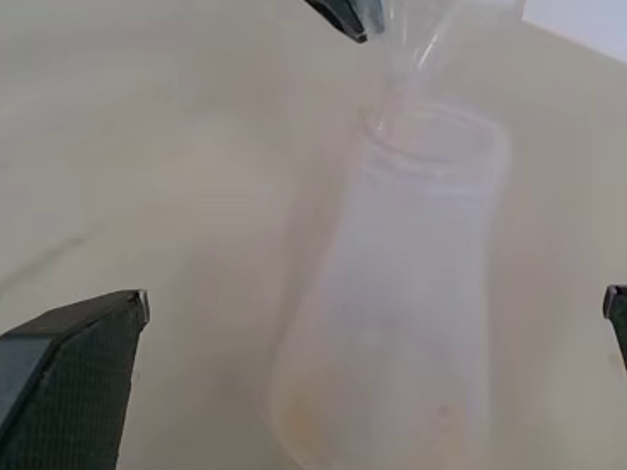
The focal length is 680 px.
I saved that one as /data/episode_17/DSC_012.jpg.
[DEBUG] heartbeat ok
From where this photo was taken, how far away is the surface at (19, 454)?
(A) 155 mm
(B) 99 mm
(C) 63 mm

C

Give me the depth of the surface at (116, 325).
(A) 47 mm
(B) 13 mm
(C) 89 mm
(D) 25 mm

C

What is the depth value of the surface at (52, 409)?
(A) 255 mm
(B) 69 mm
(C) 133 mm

B

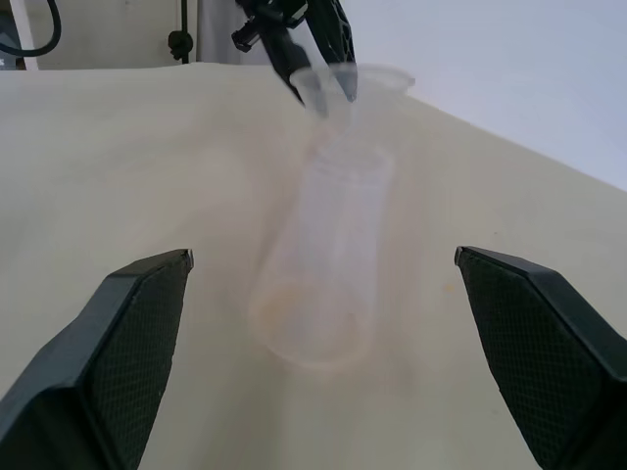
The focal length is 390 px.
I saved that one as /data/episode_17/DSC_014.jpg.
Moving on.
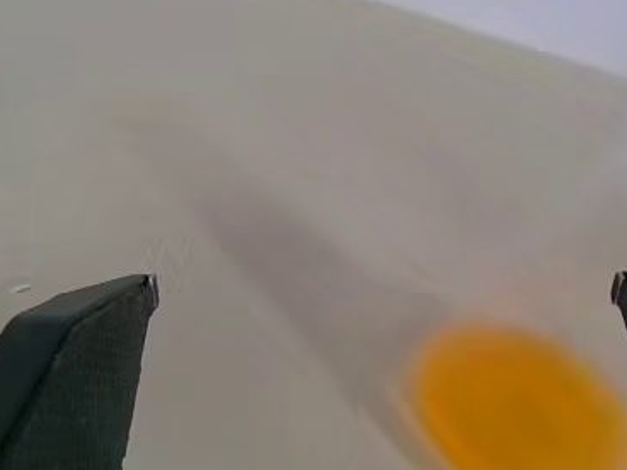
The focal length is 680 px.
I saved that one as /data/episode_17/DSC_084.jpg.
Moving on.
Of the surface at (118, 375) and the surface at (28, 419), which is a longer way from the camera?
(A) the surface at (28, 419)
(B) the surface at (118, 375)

B

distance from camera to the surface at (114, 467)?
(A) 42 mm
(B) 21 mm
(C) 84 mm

C

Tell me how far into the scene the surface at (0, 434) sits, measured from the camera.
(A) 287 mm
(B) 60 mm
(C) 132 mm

B

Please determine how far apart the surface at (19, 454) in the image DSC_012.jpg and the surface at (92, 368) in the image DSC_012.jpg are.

18 mm

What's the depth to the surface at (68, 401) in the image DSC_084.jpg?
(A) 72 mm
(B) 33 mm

A

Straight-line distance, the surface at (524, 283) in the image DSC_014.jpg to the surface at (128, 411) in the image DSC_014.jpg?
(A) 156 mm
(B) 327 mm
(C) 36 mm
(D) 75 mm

D

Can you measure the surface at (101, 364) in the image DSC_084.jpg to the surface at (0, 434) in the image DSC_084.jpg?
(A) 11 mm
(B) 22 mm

B

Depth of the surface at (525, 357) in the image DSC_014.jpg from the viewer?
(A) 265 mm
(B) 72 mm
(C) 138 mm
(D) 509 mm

B

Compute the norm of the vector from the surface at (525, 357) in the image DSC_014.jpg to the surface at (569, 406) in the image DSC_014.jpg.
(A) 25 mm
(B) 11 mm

B

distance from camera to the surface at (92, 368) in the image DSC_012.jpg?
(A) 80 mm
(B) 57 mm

A

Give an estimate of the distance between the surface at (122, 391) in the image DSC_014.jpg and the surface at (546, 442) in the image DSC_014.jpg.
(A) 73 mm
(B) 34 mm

A

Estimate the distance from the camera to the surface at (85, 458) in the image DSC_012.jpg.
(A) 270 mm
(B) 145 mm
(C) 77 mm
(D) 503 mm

C

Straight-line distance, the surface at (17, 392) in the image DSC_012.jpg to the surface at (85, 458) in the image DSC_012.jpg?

16 mm

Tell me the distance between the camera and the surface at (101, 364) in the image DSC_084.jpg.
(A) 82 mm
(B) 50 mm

A

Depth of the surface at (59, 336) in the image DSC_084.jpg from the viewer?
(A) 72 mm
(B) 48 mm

A

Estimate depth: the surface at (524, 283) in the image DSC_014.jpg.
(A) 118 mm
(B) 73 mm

B

